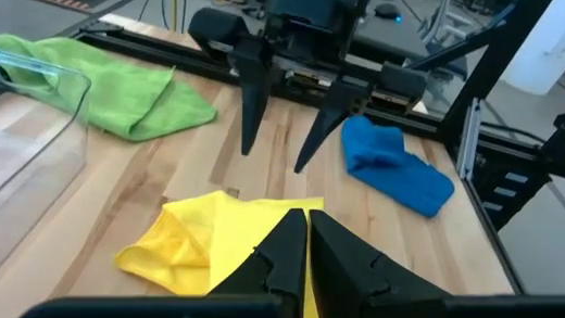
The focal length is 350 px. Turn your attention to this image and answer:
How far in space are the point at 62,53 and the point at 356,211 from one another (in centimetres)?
48.4

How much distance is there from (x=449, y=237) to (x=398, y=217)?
6.6 centimetres

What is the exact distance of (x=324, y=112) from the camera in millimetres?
259

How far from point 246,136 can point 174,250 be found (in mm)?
142

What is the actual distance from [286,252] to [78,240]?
309 millimetres

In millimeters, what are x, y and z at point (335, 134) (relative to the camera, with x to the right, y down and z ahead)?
(85, -40, 570)

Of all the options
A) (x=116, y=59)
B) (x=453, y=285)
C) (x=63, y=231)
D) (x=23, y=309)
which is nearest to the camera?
(x=23, y=309)

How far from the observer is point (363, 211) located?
0.44 m

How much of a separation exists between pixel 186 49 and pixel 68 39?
7.33 inches

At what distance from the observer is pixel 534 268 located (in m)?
1.43

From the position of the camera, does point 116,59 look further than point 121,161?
Yes

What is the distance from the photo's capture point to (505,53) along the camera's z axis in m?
0.53

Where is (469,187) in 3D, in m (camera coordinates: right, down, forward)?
(0.283, 0.043, 0.534)

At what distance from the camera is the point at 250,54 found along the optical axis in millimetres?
257

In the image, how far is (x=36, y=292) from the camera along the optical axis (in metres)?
0.27

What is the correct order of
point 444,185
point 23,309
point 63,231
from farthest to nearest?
1. point 444,185
2. point 63,231
3. point 23,309

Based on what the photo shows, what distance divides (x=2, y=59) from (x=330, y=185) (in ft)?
1.39

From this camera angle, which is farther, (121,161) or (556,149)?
(556,149)

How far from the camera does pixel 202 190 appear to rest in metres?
0.40

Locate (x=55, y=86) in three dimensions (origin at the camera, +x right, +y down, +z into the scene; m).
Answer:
(-0.300, -0.096, 0.457)

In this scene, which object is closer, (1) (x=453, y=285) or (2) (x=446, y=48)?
(1) (x=453, y=285)

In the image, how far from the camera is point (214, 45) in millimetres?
269

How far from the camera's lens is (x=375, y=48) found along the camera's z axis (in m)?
0.81
